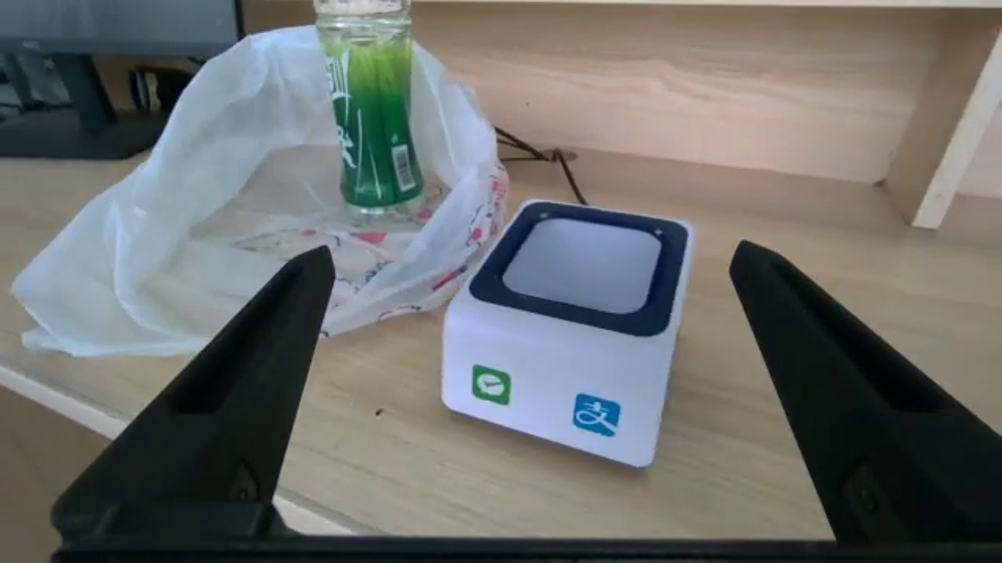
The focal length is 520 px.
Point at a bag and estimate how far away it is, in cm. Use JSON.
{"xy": [141, 268], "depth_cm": 30.7}
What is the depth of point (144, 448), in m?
0.069
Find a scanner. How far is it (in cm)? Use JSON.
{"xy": [572, 352], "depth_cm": 20.9}
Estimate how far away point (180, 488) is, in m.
0.066
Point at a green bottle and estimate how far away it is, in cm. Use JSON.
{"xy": [373, 133], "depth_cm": 40.5}
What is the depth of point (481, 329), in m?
0.222
